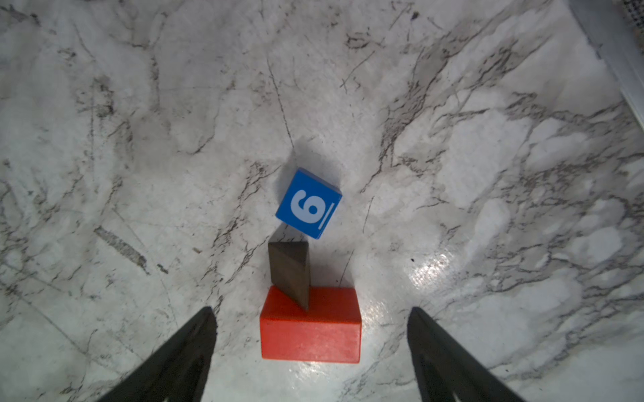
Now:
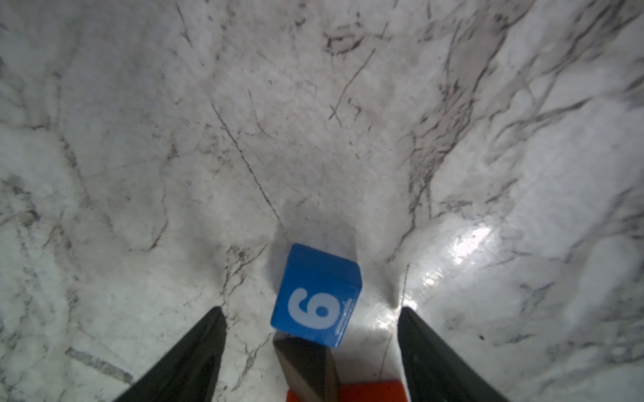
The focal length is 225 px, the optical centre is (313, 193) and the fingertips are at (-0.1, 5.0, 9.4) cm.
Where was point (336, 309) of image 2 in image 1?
[322, 209]
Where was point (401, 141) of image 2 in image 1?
[381, 111]
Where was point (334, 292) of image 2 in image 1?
[323, 197]
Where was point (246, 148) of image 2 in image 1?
[283, 94]
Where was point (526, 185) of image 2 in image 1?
[450, 155]
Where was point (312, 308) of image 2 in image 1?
[307, 206]
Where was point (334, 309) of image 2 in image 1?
[321, 209]
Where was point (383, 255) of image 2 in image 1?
[357, 187]
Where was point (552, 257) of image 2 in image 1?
[460, 207]
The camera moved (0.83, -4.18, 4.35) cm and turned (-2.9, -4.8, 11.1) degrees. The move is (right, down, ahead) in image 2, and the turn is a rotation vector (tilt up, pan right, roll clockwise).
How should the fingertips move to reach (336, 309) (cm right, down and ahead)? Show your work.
In image 1: (322, 209)
Lens distortion: small
Without the rotation = (322, 209) rotated by (2.9, 4.8, -11.1) degrees = (343, 194)
Disparity in y = 194 - 309 = -115 px
Pixels from centre = 194 - 193 = 1 px
Depth = (focal length * move down - pixels from centre * move ahead) / disparity = (225 * (-4.18) - 1 * 4.35) / (-115) = (-940.5 - 4.35) / (-115) = -944.85 / (-115) = 8.2 cm
Right of the camera ≈ 0.8 cm
Down from the camera ≈ 4.0 cm
Offset = (right, down, depth) - fingertips = (0.8, 4.0, 8.2) - (-0.1, 5.0, 9.4) = (0.9, -1.0, -1.2) cm
Between the fingers? maybe
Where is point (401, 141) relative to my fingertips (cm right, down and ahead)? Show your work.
In image 1: (381, 111)
Lens distortion: small, but non-square pixels can throw off triangulation
Depth ≈ 8.2 cm
Right of the camera = (x - centre x) * depth / focal length = (401 - 313) * 8.2 / 225 = 3.2 cm
Down from the camera = (y - centre y) * depth / focal length = (141 - 193) * 8.2 / 225 = -1.9 cm
Offset = (right, down, depth) - fingertips = (3.2, -1.9, 8.2) - (-0.1, 5.0, 9.4) = (3.3, -6.9, -1.2) cm
Between the fingers? no
